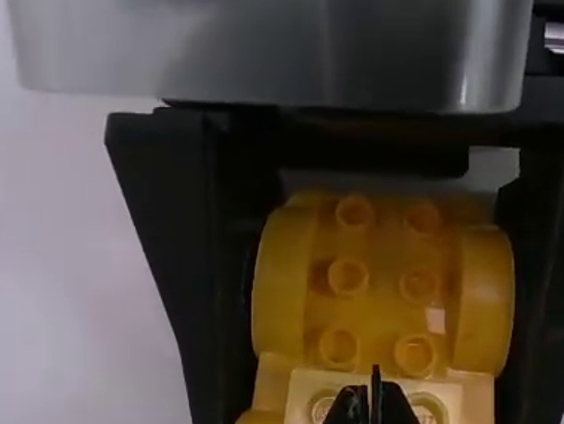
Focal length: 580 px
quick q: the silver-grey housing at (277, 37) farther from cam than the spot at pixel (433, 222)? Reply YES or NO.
NO
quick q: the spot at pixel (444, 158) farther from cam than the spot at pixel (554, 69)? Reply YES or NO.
YES
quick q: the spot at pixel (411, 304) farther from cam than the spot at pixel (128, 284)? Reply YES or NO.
NO
